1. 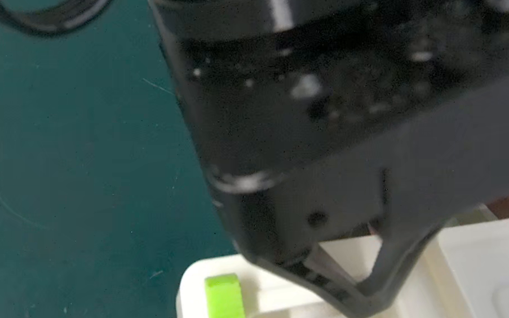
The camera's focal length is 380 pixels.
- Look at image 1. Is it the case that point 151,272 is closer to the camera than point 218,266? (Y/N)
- N
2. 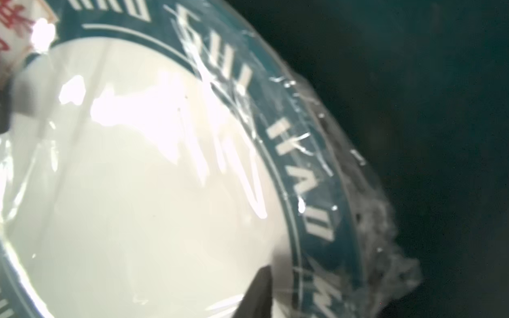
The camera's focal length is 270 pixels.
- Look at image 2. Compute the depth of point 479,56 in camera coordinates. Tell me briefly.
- Roughly 6.6 cm from the viewpoint.
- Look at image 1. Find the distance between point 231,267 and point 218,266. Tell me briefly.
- They're about 0.5 cm apart.
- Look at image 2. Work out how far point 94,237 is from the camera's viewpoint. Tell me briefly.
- Around 12.7 cm.
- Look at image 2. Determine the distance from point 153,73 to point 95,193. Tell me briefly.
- Around 5.5 cm, point to point.
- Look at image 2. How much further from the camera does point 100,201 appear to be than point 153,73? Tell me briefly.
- That's about 2.8 cm.
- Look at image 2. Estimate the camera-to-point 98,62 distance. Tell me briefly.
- It's roughly 10.1 cm from the lens.
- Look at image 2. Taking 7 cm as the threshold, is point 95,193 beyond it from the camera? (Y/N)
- Y
